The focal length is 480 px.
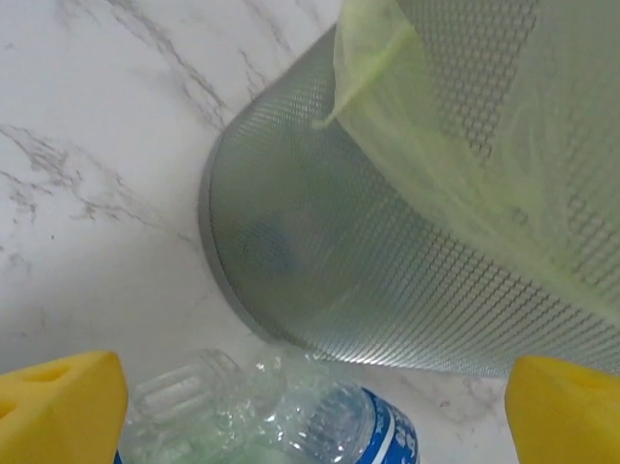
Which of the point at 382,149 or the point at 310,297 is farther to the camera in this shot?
the point at 310,297

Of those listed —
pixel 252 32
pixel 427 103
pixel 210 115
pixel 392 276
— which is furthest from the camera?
pixel 252 32

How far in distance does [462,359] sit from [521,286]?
0.255ft

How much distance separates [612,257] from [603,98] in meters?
0.042

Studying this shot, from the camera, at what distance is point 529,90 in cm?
11.4

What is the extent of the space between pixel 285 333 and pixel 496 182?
0.656 feet

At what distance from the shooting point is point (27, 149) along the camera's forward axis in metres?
0.265

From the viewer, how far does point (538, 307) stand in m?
0.158

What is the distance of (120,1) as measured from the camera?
320 mm

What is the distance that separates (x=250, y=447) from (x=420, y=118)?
0.250m

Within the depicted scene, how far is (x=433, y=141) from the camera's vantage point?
0.499 ft

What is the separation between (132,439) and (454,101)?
0.797ft

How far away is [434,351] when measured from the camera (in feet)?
0.748

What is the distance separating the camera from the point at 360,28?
0.559ft

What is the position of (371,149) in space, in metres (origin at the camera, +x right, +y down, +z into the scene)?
(0.023, -0.030, 0.174)

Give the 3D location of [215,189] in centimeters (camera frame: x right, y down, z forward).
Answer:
(-6.0, -2.7, 30.2)

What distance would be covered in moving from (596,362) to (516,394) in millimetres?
99

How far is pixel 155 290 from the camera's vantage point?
0.964 feet

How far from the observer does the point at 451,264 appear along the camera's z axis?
0.173 m

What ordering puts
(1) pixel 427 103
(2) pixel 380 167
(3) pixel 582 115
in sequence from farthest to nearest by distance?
(2) pixel 380 167
(1) pixel 427 103
(3) pixel 582 115

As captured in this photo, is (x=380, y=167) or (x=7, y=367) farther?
(x=7, y=367)

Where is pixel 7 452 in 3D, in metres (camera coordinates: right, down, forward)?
(-0.039, 0.029, 0.062)

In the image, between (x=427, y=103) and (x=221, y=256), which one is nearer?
(x=427, y=103)
